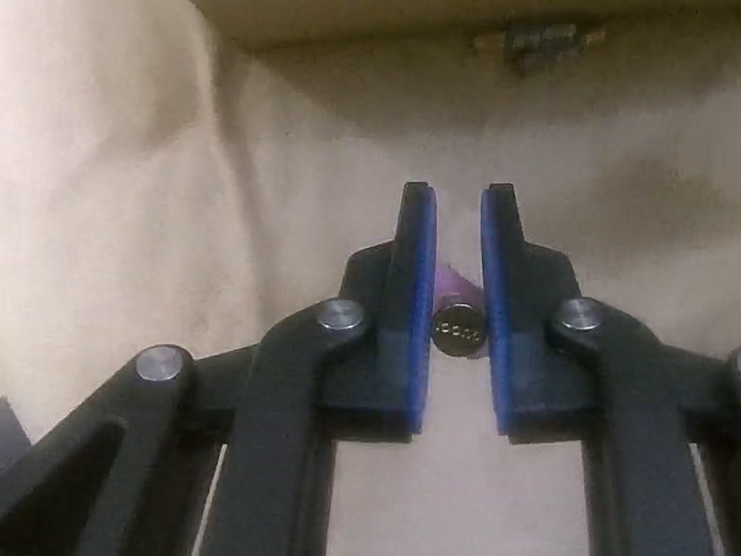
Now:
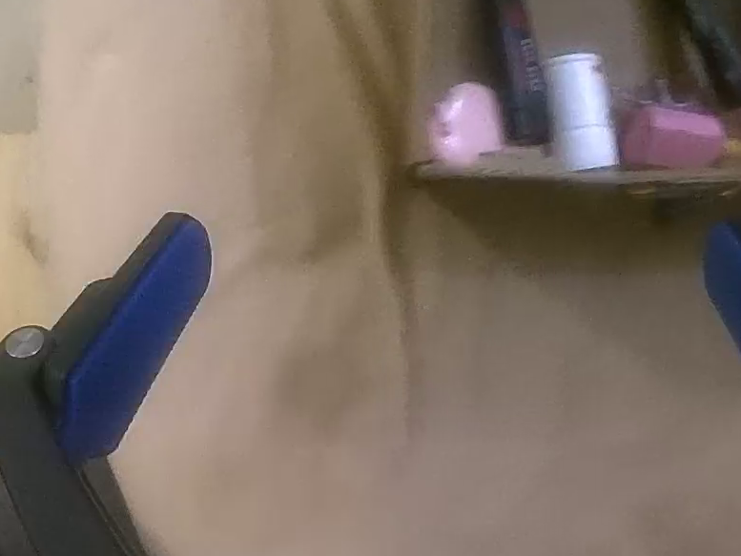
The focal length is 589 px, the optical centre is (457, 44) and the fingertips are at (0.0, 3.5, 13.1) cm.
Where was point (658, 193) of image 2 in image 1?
[507, 42]
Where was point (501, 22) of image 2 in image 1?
out of view
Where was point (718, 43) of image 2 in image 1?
out of view
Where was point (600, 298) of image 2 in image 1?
[456, 160]
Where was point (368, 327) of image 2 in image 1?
[211, 207]
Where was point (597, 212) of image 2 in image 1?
[447, 70]
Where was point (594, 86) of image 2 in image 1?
out of view
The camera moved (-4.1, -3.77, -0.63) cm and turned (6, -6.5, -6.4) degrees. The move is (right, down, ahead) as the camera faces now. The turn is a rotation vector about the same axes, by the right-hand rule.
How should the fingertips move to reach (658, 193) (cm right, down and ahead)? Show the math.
In image 1: (507, 42)
Lens distortion: too large to triangulate
Estimated depth ≈ 23.8 cm
Right of the camera ≈ 8.7 cm
Down from the camera ≈ 6.4 cm
Offset = (right, down, depth) - fingertips = (8.7, 6.4, 23.8) - (0.0, 3.5, 13.1) = (8.7, 2.9, 10.7) cm
If I closed now, would that point be between the fingertips? no
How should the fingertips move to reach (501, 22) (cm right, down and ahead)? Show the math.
In image 1: out of view, so can't triangulate
Estimated depth ≈ 24.4 cm
Right of the camera = (x - centre x) · depth / focal length = (501 - 457) · 24.4 / 589 = 1.8 cm
Down from the camera = (y - centre y) · depth / focal length = (22 - 44) · 24.4 / 589 = -0.9 cm
Offset = (right, down, depth) - fingertips = (1.8, -0.9, 24.4) - (0.0, 3.5, 13.1) = (1.8, -4.4, 11.3) cm
If I closed now, would that point be between the fingertips? no
